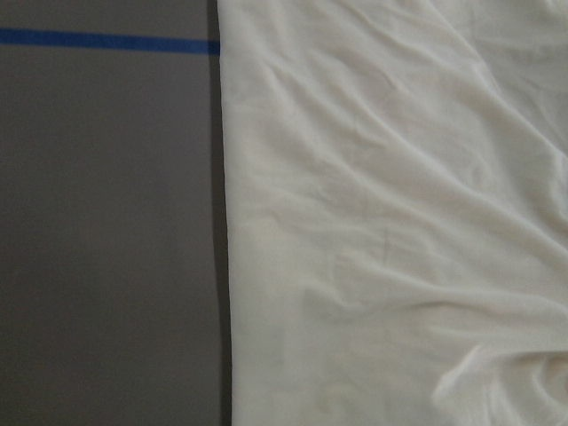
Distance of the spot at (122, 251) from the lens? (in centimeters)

21.9cm

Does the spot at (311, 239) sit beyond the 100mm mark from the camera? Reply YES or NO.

YES

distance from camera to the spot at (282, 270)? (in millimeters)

232mm

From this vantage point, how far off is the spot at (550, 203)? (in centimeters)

28.3cm

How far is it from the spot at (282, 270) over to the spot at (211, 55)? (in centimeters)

13.7cm

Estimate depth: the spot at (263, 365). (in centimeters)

22.0cm

